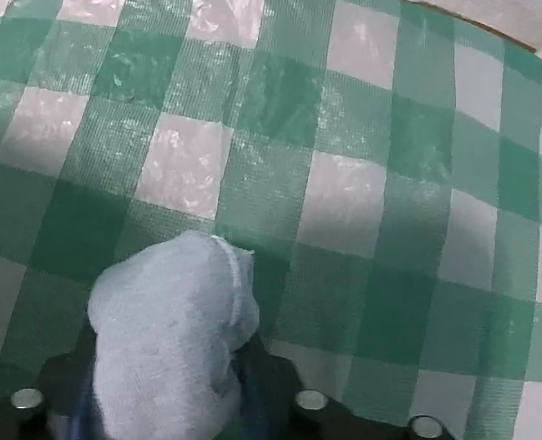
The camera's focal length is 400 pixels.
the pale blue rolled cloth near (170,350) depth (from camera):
8 centimeters
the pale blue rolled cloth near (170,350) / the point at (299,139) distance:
9 centimeters
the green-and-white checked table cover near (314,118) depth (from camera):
15 centimeters
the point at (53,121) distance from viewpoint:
13 centimeters
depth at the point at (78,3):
14 centimeters
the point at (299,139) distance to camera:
15 centimeters
